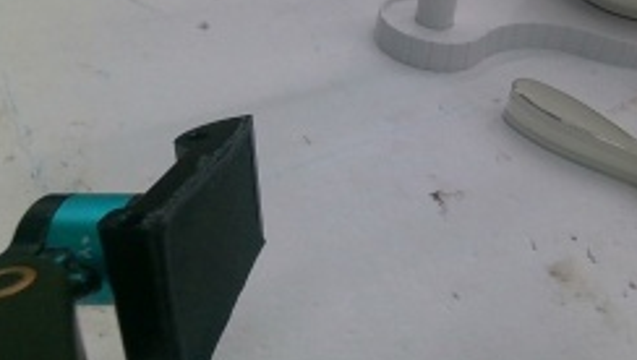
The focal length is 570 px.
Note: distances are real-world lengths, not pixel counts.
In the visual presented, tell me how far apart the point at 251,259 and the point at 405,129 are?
149 mm

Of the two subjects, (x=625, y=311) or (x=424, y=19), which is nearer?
(x=625, y=311)

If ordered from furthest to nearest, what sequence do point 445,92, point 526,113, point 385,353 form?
point 445,92 > point 526,113 > point 385,353

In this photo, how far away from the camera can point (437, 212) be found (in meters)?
0.204

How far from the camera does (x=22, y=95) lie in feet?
0.800

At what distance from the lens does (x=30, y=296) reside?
0.066 meters

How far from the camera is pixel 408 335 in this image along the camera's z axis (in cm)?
16.8

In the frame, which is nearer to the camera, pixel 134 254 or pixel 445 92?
pixel 134 254

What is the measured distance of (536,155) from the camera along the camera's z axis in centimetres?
23.0

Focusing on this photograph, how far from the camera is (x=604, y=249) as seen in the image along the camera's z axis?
193 millimetres

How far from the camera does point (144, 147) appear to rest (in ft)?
0.736

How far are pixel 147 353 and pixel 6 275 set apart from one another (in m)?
0.019

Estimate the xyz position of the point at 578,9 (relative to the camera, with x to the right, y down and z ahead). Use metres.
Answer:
(0.150, -0.099, 0.305)

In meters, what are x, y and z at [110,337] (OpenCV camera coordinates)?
(-0.054, 0.042, 0.163)

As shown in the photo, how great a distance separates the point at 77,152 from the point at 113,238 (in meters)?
0.161

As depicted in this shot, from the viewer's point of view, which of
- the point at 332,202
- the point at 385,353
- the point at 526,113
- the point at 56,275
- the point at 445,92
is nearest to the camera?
the point at 56,275

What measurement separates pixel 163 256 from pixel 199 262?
0.39 inches

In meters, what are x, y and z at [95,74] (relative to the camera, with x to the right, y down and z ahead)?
(-0.094, -0.046, 0.257)

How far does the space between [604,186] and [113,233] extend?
20.1 centimetres

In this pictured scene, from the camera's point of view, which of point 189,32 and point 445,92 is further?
point 189,32

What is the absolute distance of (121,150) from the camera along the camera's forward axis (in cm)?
22.3

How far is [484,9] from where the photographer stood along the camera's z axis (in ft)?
0.980

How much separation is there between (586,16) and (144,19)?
23.7cm
